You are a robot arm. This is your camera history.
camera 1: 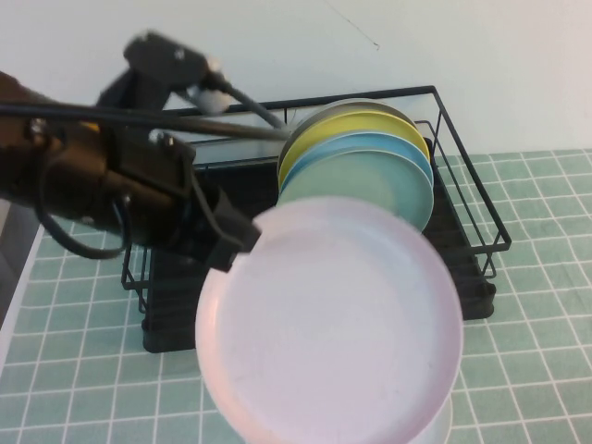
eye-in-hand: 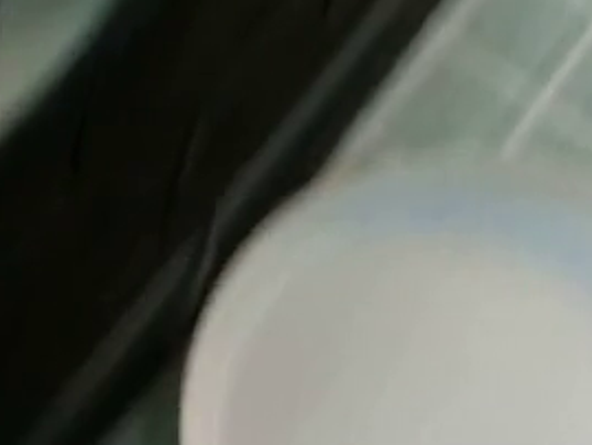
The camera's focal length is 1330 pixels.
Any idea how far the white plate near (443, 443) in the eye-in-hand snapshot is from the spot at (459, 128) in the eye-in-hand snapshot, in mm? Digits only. 118
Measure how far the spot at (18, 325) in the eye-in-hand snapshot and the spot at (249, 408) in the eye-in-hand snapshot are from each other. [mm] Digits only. 73
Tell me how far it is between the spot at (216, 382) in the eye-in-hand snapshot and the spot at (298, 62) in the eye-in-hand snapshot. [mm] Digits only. 119
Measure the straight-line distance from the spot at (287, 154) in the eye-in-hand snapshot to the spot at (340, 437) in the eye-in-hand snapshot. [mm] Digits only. 91
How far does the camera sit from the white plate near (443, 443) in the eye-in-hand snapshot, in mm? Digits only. 407
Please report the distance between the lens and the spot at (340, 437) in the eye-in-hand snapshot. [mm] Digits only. 400
